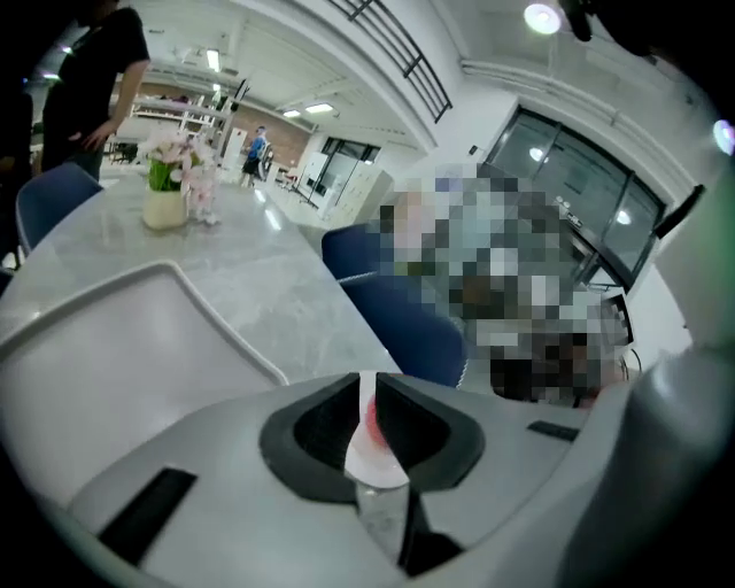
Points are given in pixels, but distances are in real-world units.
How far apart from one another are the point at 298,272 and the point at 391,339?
0.265 meters

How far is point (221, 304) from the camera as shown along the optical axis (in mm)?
210

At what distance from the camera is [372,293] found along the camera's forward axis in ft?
1.472

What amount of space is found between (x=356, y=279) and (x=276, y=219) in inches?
14.17

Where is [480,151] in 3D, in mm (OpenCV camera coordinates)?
(2141, -2613, 2365)

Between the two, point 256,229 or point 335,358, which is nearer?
point 335,358

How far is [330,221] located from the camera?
14.088ft

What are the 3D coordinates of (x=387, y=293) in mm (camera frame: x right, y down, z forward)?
(54, 7, 436)

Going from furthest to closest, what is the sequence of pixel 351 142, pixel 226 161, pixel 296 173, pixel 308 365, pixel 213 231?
pixel 296 173, pixel 351 142, pixel 226 161, pixel 213 231, pixel 308 365

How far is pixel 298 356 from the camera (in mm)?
222

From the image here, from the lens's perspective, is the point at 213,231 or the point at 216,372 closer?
the point at 216,372

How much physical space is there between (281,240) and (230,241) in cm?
14.4

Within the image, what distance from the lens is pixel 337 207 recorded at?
13.532 ft

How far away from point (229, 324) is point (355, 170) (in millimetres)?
4604

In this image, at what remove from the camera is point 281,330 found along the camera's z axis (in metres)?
0.241

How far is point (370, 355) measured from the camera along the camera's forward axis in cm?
29.3

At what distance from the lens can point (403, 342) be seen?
38.8 cm

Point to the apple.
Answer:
[369, 423]
